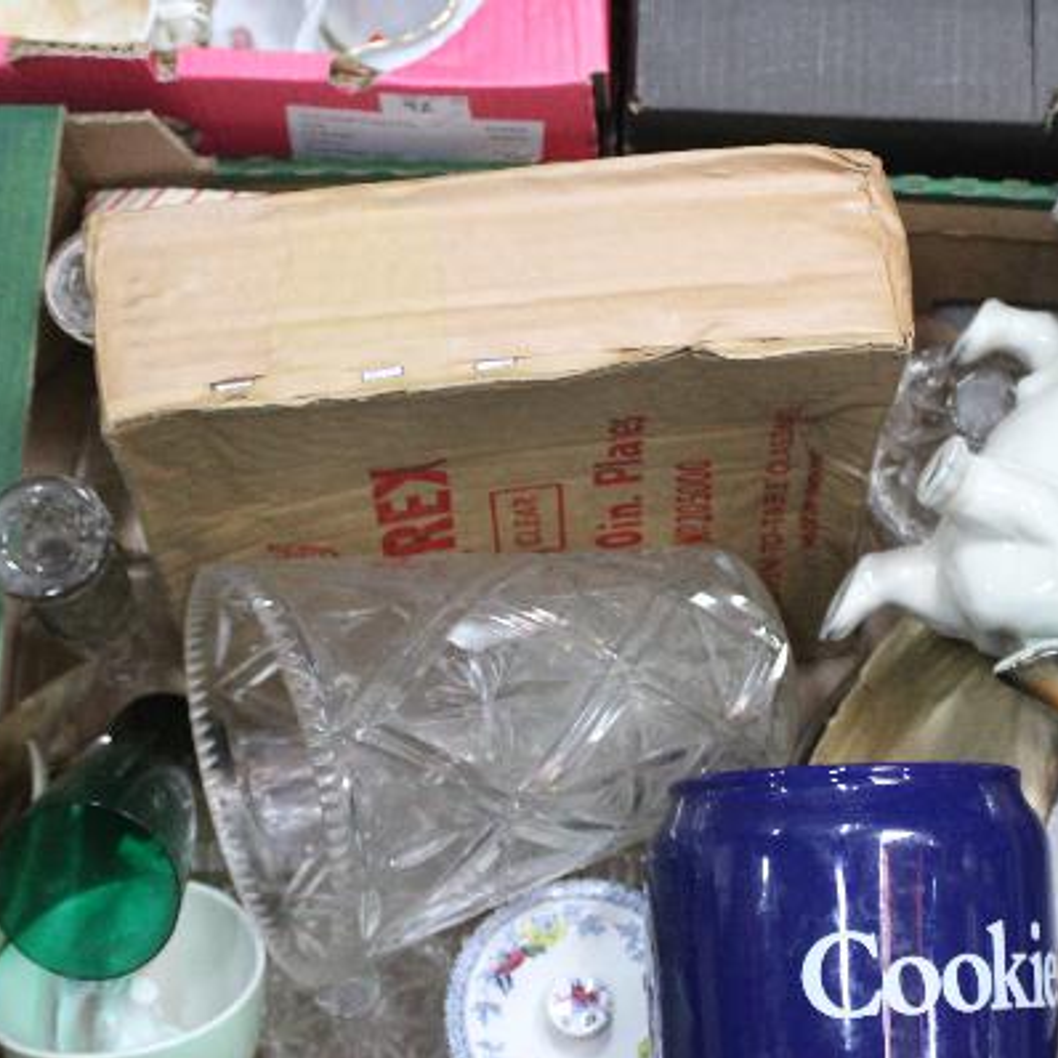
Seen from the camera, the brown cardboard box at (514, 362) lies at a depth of 41.6in.
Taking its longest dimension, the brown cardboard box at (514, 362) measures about 10.7in.
